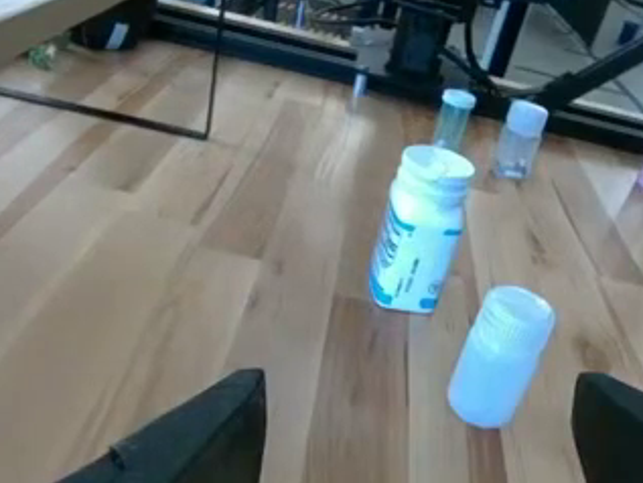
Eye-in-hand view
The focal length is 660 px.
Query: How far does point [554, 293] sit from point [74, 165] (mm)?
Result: 325 millimeters
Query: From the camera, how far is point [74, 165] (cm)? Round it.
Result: 45 centimeters
